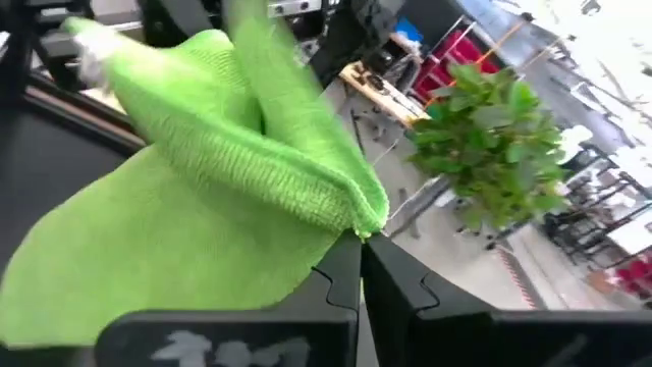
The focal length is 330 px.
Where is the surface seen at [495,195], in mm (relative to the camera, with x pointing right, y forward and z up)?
(215, 417, -13)

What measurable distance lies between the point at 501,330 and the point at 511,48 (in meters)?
5.011

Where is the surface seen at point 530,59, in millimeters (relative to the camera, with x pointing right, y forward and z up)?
(2557, 4103, 1574)

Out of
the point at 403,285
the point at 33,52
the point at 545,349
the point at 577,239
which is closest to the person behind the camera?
the point at 545,349

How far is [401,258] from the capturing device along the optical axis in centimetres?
8.0

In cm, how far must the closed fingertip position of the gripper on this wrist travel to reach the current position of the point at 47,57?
19.5

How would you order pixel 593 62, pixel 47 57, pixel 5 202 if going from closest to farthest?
pixel 47 57, pixel 5 202, pixel 593 62

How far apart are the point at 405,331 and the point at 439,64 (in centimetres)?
437.1

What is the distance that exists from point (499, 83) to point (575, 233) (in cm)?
565.6

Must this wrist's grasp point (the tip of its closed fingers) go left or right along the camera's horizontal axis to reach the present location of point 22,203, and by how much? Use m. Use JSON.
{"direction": "left", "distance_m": 0.375}

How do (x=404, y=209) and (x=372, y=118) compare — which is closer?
(x=404, y=209)

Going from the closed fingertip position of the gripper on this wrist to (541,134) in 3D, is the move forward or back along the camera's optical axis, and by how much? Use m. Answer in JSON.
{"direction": "forward", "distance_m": 0.269}

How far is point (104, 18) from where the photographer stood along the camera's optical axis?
0.189m

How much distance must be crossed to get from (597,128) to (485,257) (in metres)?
2.376

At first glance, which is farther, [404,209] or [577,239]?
[577,239]

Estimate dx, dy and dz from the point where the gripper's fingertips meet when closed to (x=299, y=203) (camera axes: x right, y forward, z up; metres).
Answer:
(-0.020, 0.001, 0.012)

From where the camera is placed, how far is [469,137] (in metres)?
0.402

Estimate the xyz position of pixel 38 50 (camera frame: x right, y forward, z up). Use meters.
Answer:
(-0.154, 0.173, 0.071)

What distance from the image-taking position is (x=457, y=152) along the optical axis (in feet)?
1.393

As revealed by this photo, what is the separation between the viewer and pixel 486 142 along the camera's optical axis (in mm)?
388

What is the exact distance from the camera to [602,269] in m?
4.547

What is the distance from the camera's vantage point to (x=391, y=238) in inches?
101.72

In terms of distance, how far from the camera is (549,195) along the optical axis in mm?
417

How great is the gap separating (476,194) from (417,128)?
0.390 ft

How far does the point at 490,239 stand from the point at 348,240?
13.923 ft

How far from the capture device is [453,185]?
17.51 inches

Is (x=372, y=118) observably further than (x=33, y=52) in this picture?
Yes
